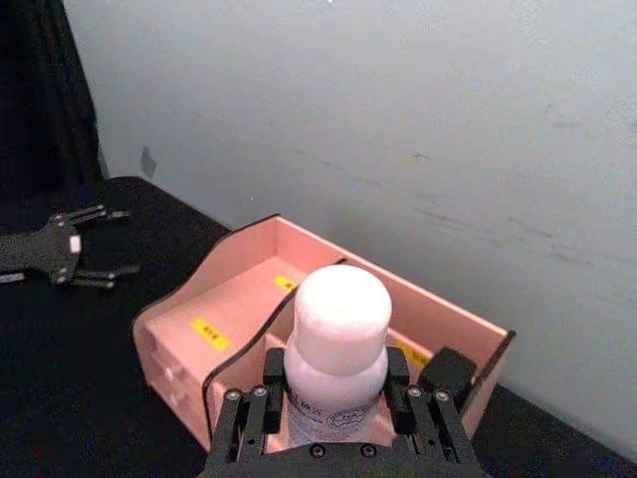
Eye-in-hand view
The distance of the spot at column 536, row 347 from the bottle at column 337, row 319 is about 14.4 inches.
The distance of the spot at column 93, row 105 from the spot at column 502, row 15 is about 36.1 inches.
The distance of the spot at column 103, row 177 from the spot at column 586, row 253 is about 42.6 inches.
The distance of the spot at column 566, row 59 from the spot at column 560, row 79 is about 0.6 inches.
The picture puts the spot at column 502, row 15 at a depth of 12.3 inches.
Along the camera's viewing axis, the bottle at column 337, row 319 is 4.8 inches out.
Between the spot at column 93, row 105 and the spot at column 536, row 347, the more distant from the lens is the spot at column 93, row 105.
